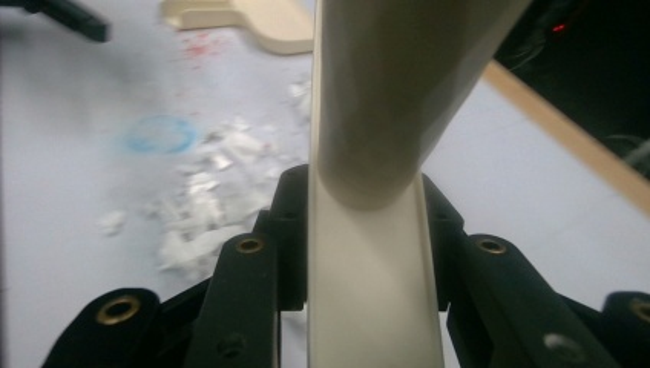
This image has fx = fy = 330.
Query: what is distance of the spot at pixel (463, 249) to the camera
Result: The depth is 0.072 m.
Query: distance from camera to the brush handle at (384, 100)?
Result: 0.061 m or so.
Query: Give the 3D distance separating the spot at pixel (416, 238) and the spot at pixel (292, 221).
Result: Roughly 0.030 m.
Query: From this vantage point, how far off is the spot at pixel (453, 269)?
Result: Maybe 0.077 m.
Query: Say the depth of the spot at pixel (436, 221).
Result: The depth is 0.084 m.
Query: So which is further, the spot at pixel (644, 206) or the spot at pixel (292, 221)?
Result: The spot at pixel (644, 206) is the farther one.
